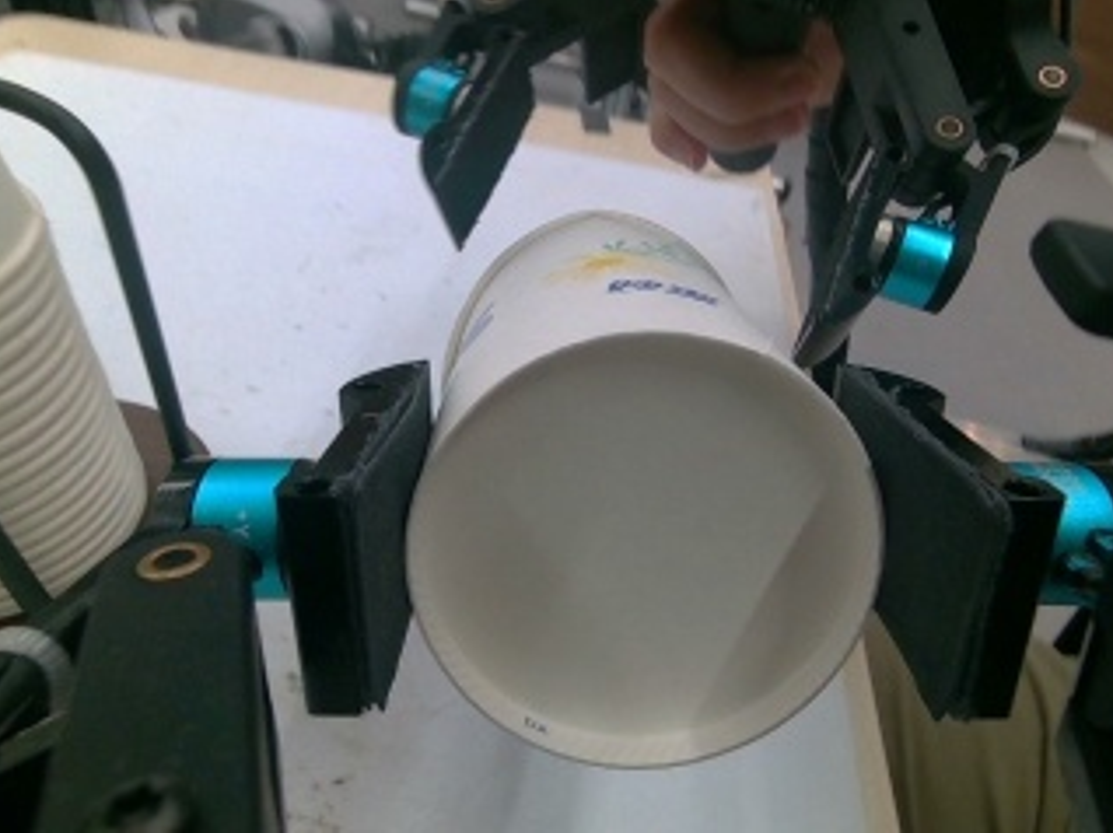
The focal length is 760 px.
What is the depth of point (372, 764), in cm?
20.3
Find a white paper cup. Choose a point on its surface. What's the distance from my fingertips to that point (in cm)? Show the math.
Where the fingertips would meet: at (628, 463), depth ≈ 11.4 cm
White paper cup: at (649, 523), depth ≈ 8.6 cm
Forward = object depth - fingertip depth = 8.6 - 11.4 = -2.8 cm
Right of the fingertips ≈ 0.0 cm
Down from the fingertips ≈ 0.5 cm
Straight-line distance = √(forward² + right² + down²) = √((-2.8)² + 0.0² + 0.5²) = 2.8 cm
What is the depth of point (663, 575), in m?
0.09
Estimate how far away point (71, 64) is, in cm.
49.1
